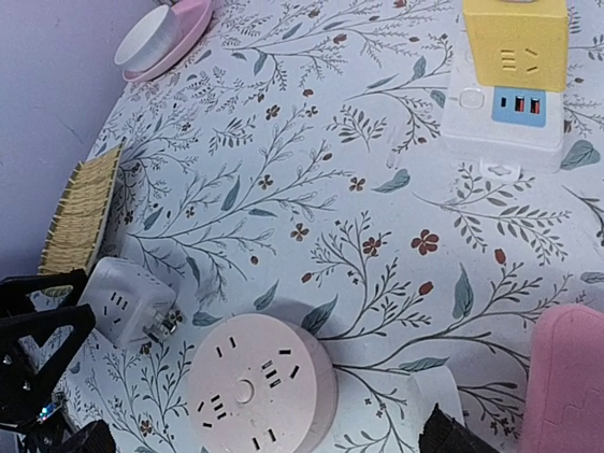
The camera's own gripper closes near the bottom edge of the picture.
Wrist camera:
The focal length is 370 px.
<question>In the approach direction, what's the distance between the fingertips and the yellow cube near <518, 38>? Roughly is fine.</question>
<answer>The approach-axis offset between the TCP and the yellow cube near <518, 38> is 11 centimeters.</answer>
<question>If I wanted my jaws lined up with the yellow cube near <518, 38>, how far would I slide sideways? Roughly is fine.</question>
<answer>The horizontal offset in the image from the tool tip to the yellow cube near <518, 38> is 13 centimeters right.</answer>
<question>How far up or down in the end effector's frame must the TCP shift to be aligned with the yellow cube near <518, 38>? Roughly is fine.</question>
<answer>For the arm to point straight at the yellow cube near <518, 38>, its up/down shift in gripper coordinates is 13 centimeters up.</answer>
